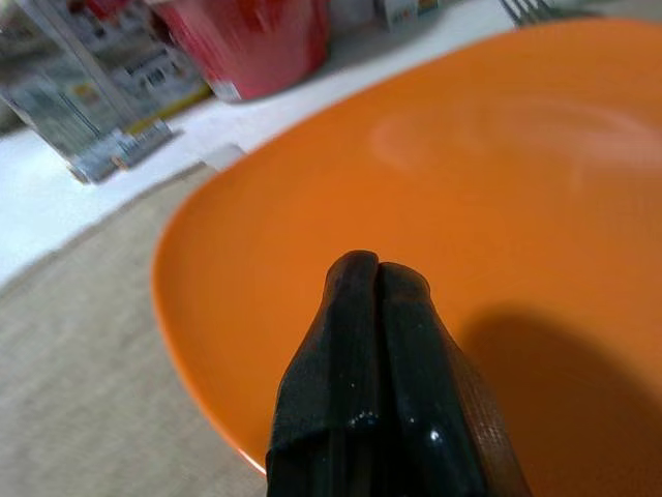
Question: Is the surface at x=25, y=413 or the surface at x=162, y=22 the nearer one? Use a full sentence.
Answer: Looking at the surface at x=25, y=413 and the surface at x=162, y=22, what sits nearer the lens is the surface at x=25, y=413.

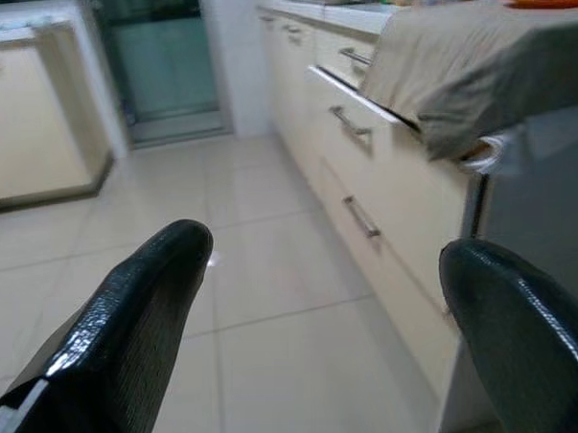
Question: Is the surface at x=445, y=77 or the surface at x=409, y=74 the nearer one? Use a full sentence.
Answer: Looking at the surface at x=445, y=77 and the surface at x=409, y=74, what sits nearer the lens is the surface at x=445, y=77.

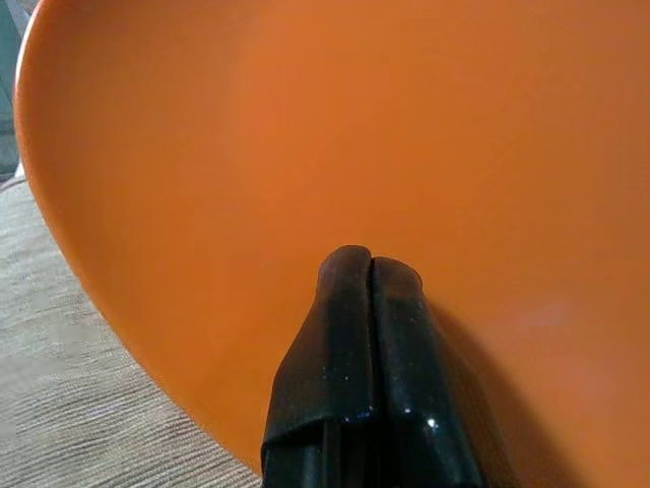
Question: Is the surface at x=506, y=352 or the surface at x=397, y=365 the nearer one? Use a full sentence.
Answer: Looking at the surface at x=506, y=352 and the surface at x=397, y=365, what sits nearer the lens is the surface at x=397, y=365.

